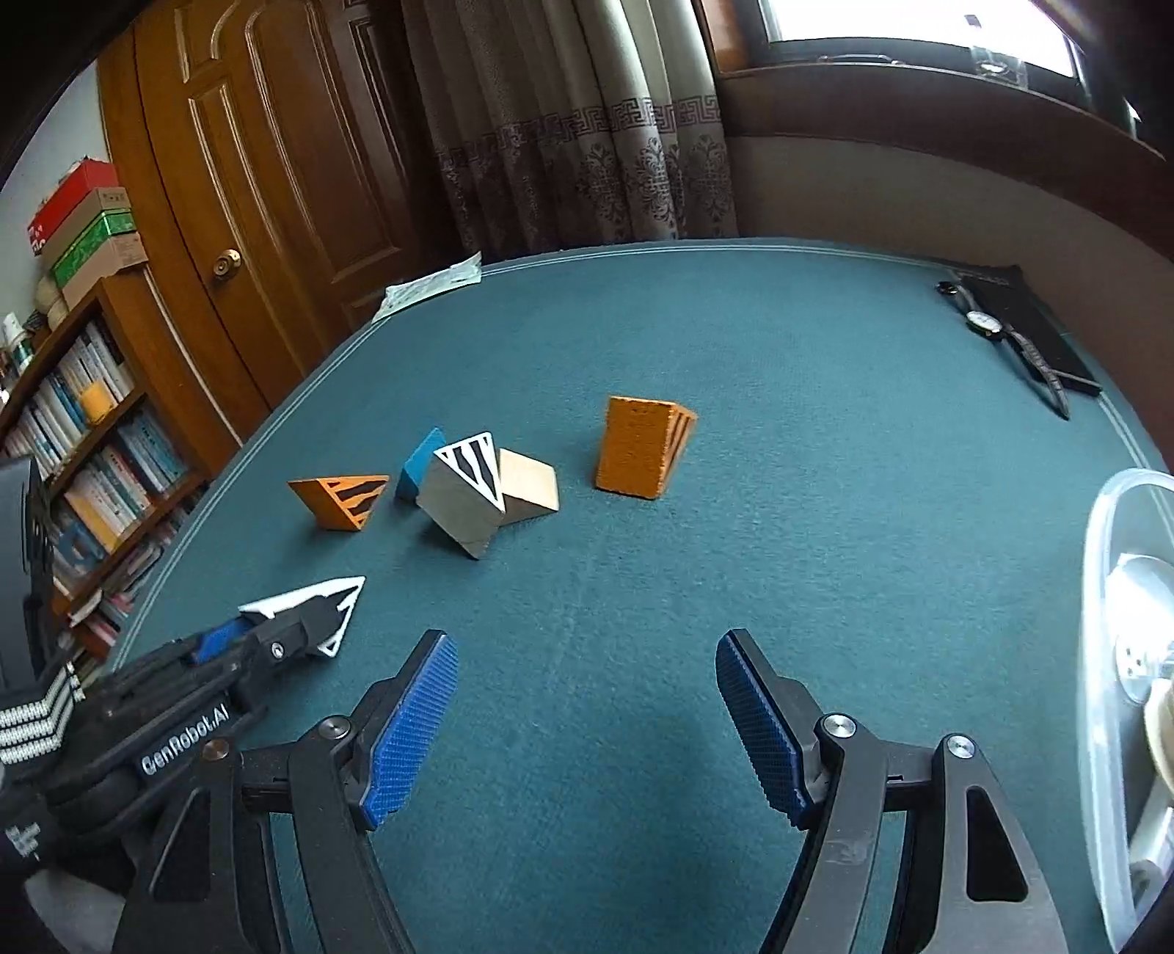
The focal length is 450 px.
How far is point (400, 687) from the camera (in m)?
0.086
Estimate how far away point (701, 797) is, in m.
0.110
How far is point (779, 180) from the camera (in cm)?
47.1
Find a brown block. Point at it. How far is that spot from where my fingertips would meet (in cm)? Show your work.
Where the fingertips would meet: at (594, 640), depth ≈ 12.9 cm
Brown block: at (646, 435), depth ≈ 18.7 cm
Forward = object depth - fingertip depth = 18.7 - 12.9 = 5.8 cm
Right of the fingertips ≈ 2.2 cm
Down from the fingertips ≈ -7.0 cm
Total distance = √(forward² + right² + down²) = √(5.8² + 2.2² + (-7.0)²) = 9.4 cm
